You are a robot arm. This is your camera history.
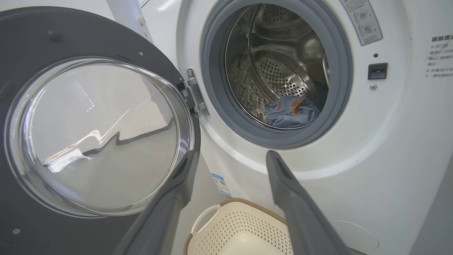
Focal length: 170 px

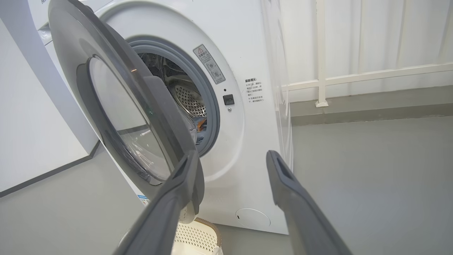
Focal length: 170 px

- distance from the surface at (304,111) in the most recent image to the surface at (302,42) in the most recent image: 35 cm.
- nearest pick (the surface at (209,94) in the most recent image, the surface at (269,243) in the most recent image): The surface at (209,94) in the most recent image.
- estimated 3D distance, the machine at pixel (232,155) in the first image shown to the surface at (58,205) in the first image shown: 36 cm.
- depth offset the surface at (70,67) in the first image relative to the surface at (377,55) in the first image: 4 cm.
